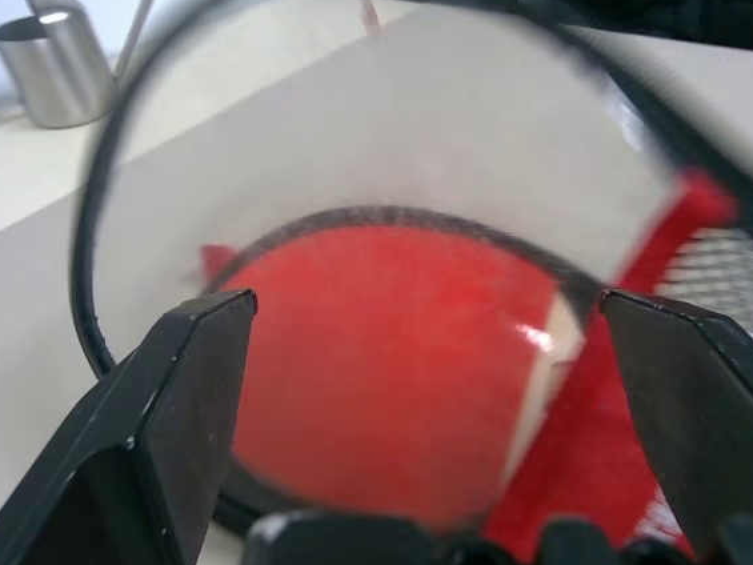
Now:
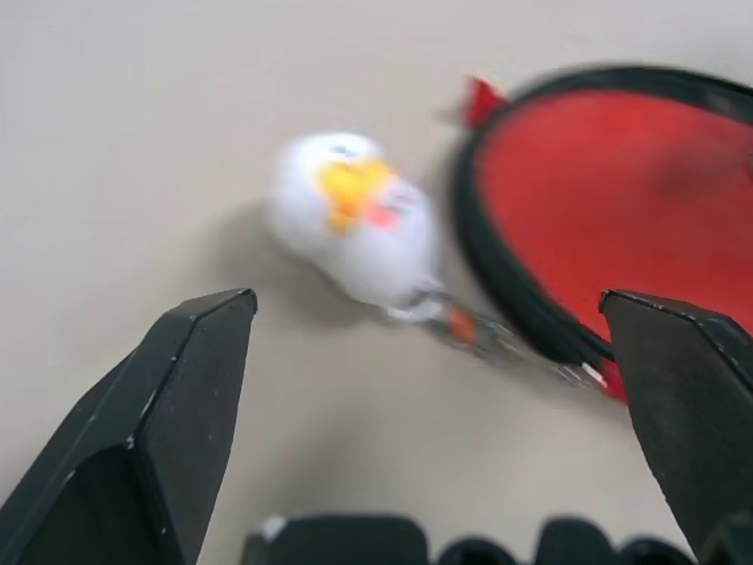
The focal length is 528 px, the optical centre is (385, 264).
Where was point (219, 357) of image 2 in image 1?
on the gripper
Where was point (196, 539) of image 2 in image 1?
on the gripper
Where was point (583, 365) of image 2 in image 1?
out of view
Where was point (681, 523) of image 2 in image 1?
on the gripper
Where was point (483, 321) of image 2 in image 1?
out of view
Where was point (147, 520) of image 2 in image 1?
on the gripper
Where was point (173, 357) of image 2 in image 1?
on the gripper
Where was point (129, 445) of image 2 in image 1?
on the gripper
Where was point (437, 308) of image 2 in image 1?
out of view
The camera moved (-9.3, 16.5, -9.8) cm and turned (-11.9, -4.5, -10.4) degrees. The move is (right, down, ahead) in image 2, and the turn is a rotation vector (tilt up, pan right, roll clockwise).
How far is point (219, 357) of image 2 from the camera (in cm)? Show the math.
In image 1: it moves with the camera, so can't triangulate
Depth by eye ~ 8.2 cm
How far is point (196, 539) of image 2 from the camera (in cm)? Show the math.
In image 1: it moves with the camera, so can't triangulate
Depth by eye ~ 7.1 cm
